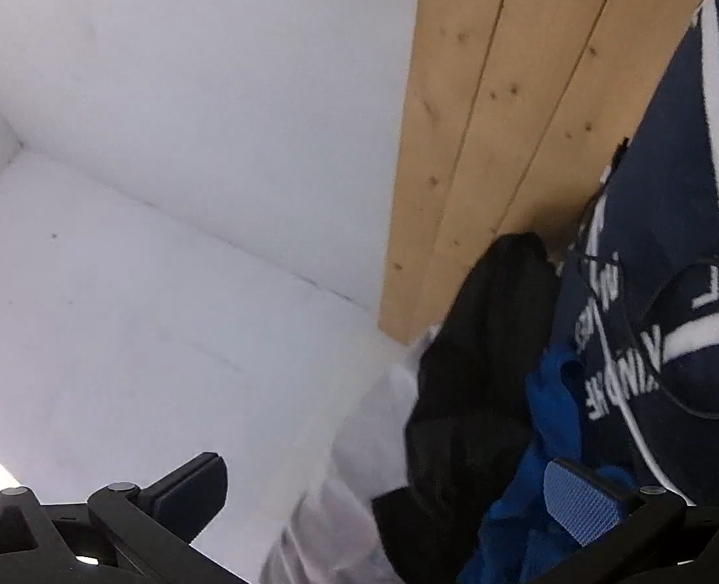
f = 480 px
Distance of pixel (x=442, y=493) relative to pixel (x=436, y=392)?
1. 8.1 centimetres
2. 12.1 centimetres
2.
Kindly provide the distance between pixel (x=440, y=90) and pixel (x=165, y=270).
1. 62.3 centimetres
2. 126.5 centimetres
2.
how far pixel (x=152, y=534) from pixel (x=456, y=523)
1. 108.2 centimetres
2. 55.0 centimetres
2.
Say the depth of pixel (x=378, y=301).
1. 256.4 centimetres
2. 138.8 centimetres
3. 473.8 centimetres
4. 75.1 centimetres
2.
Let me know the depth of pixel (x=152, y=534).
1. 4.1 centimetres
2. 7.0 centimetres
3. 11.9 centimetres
2.
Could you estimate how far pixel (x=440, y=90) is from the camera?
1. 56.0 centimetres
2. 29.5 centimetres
1.
